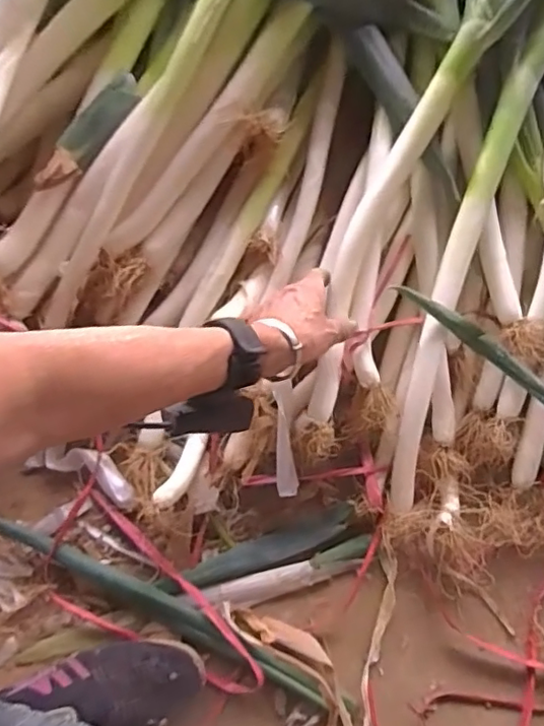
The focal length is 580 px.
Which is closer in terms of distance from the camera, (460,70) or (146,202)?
(460,70)

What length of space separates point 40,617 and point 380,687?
1.201 ft

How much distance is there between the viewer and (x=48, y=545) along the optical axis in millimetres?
597

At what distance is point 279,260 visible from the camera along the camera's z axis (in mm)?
631

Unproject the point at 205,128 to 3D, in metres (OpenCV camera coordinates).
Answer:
(-0.060, -0.214, 0.621)

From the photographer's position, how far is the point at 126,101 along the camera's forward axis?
631 mm

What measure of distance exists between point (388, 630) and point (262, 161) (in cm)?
49.8

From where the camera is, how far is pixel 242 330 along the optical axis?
1.427 feet

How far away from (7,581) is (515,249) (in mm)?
632

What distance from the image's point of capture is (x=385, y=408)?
22.97 inches

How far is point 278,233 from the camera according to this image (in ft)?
2.149

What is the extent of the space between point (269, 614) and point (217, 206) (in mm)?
430

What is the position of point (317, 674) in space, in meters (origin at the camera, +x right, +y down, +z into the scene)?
(0.046, 0.313, 0.525)

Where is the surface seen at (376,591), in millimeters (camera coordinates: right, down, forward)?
(111, 247, 571)

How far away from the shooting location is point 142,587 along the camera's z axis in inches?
22.91

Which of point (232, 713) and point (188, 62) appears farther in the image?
point (188, 62)

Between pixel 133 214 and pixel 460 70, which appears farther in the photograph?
pixel 133 214

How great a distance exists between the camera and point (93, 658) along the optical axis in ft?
1.775

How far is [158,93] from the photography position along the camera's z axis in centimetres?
61.5

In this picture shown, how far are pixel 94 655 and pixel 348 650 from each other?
0.838ft

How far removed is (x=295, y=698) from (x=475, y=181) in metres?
0.537
